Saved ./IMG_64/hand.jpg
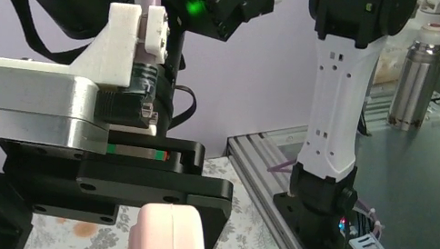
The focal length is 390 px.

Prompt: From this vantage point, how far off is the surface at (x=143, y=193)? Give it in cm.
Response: The surface at (x=143, y=193) lies at roughly 17.1 centimetres from the camera.

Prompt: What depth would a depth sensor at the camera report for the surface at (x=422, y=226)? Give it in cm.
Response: The depth of the surface at (x=422, y=226) is 69.8 centimetres.

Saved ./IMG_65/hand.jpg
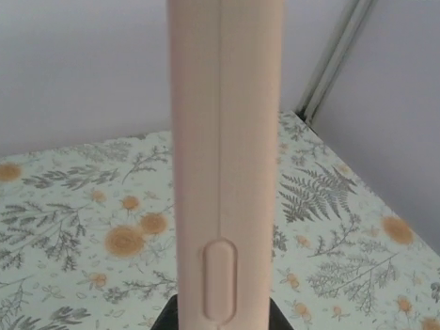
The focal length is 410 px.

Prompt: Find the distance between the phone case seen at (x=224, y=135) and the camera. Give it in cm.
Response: The phone case seen at (x=224, y=135) lies at roughly 5.1 centimetres from the camera.

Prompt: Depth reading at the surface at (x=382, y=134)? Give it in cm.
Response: The photo places the surface at (x=382, y=134) at a depth of 64.2 centimetres.

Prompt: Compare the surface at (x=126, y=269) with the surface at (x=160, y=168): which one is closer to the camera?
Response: Looking at the surface at (x=126, y=269) and the surface at (x=160, y=168), the camera sits closer to the surface at (x=126, y=269).

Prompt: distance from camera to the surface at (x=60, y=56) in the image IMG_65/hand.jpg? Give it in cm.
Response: The photo places the surface at (x=60, y=56) in the image IMG_65/hand.jpg at a depth of 43.6 centimetres.

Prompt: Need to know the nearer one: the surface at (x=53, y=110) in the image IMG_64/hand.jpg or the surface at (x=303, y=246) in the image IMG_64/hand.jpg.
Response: In the depth comparison of the surface at (x=53, y=110) in the image IMG_64/hand.jpg and the surface at (x=303, y=246) in the image IMG_64/hand.jpg, the closer one is the surface at (x=53, y=110) in the image IMG_64/hand.jpg.

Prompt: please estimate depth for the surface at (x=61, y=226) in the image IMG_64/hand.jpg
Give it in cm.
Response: The z-distance from the camera to the surface at (x=61, y=226) in the image IMG_64/hand.jpg is 65.2 centimetres.

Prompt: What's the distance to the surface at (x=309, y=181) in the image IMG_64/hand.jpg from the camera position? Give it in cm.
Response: The distance from the camera to the surface at (x=309, y=181) in the image IMG_64/hand.jpg is 58.2 centimetres.

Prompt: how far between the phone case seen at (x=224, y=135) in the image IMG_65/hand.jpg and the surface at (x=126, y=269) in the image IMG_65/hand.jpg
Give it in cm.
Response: Between the phone case seen at (x=224, y=135) in the image IMG_65/hand.jpg and the surface at (x=126, y=269) in the image IMG_65/hand.jpg, the distance is 38.1 centimetres.

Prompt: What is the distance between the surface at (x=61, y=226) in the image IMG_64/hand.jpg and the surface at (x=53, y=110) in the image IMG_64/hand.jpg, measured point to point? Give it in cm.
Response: In the real scene, the surface at (x=61, y=226) in the image IMG_64/hand.jpg and the surface at (x=53, y=110) in the image IMG_64/hand.jpg are separated by 61.1 centimetres, point to point.

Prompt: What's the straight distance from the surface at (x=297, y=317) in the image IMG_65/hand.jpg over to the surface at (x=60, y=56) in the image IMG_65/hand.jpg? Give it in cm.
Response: The 3D distance between the surface at (x=297, y=317) in the image IMG_65/hand.jpg and the surface at (x=60, y=56) in the image IMG_65/hand.jpg comes to 37.1 centimetres.

